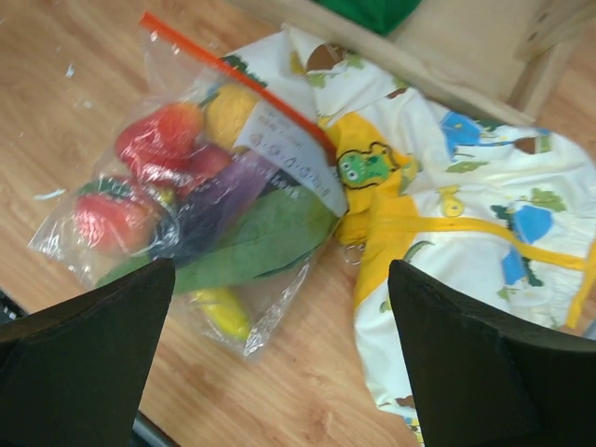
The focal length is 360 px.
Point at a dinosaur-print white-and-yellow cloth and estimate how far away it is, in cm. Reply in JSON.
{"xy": [485, 204], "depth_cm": 35.4}
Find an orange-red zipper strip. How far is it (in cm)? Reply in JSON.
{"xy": [150, 22], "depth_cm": 39.8}
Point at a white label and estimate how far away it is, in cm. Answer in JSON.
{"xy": [270, 134], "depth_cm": 31.4}
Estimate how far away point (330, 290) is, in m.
0.40
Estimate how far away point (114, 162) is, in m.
0.29
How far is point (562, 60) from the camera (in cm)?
35.3
